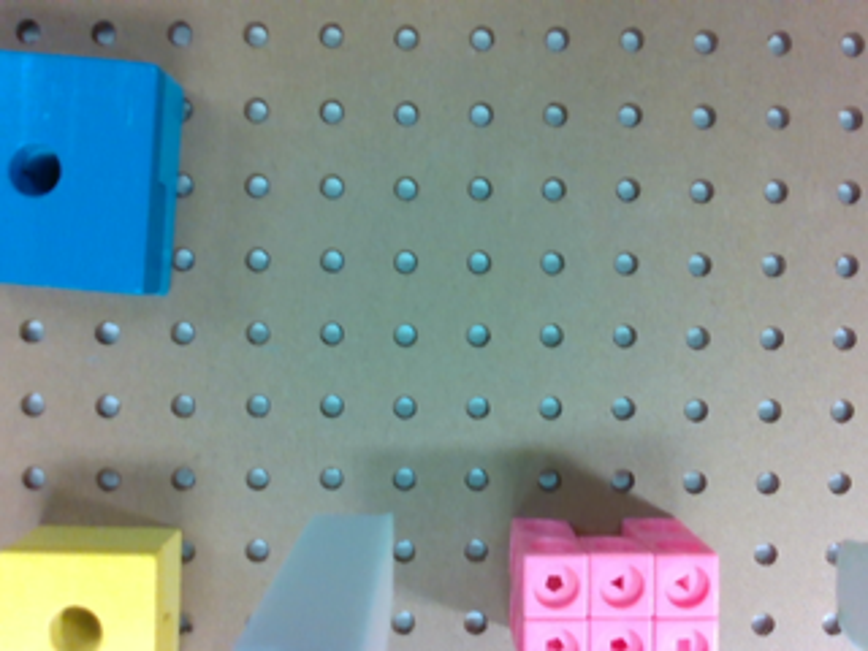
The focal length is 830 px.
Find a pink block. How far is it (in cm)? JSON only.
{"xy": [622, 562], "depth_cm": 25.3}
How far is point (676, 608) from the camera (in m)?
0.254
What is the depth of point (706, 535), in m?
0.293
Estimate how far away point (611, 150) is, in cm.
28.6
